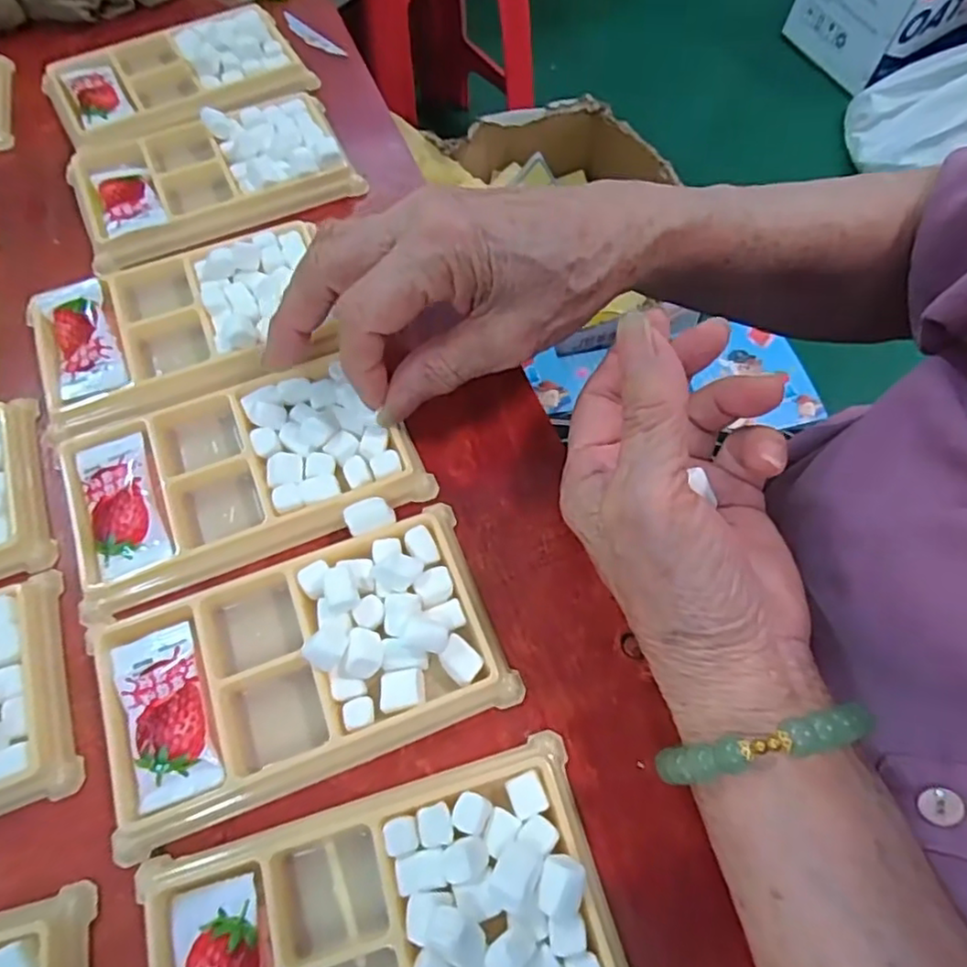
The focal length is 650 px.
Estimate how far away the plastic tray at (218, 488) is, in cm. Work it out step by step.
Edge pixels: (75, 557), (408, 434)
True size: about 14.3 cm
Size in the image = sqrt((408 - 75)^2 + (557 - 434)^2) = 355 px
Depth = focal length * true size / size in the image = 650 * 14.3 / 355 = 26.2 cm
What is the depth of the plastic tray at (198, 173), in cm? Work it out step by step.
Edge pixels: (81, 214), (335, 135)
True size: about 13.7 cm
Size in the image = sqrt((335 - 81)^2 + (214 - 135)^2) = 266 px
Depth = focal length * true size / size in the image = 650 * 13.7 / 266 = 33.5 cm
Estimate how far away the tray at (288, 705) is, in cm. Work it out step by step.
Edge pixels: (108, 753), (479, 597)
True size: about 13.7 cm
Size in the image = sqrt((479 - 108)^2 + (753 - 597)^2) = 402 px
Depth = focal length * true size / size in the image = 650 * 13.7 / 402 = 22.2 cm
